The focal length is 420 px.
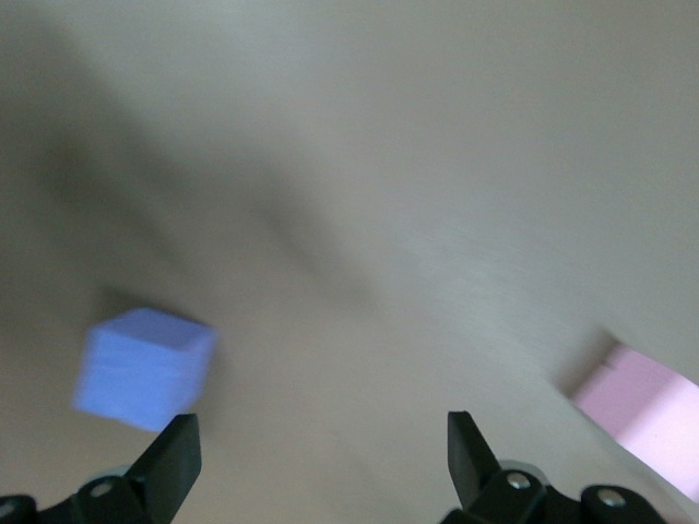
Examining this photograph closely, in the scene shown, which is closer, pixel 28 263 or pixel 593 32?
pixel 593 32

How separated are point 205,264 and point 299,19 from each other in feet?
0.63

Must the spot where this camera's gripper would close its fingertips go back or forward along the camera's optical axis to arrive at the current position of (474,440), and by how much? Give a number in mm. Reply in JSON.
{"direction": "back", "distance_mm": 39}

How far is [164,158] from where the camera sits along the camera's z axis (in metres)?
0.31

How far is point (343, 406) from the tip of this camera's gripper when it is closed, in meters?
0.18

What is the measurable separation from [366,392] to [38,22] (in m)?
0.36

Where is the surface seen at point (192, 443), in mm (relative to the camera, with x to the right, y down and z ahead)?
(-55, 62, 144)

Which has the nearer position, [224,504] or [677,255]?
[677,255]

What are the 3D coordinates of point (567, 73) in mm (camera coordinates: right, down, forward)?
(154, -136, 299)

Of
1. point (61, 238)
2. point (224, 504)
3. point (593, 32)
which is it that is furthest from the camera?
point (224, 504)

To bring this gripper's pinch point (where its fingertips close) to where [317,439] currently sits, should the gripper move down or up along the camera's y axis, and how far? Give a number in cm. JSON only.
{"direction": "down", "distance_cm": 8.1}

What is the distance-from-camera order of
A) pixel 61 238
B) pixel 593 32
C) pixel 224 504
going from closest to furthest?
pixel 593 32
pixel 61 238
pixel 224 504

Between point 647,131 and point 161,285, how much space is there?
1.238 feet

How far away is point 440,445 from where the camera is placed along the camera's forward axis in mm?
335

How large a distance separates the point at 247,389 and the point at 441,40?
298 millimetres

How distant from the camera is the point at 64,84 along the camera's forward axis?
0.31 m

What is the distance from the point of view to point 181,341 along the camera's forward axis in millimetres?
289

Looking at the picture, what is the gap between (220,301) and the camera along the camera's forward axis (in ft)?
1.06

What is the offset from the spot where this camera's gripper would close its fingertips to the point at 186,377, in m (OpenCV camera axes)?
(-0.105, 0.020, 0.130)

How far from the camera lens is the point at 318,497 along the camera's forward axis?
34.3cm

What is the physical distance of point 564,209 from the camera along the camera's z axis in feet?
1.02

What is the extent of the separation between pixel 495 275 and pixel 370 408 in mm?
141

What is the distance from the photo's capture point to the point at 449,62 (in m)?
0.30

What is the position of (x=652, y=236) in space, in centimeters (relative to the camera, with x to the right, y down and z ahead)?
(22.4, -2.0, 31.2)

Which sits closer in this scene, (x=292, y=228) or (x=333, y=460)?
(x=292, y=228)

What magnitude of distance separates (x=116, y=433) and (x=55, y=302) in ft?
0.38

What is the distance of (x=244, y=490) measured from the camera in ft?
1.13
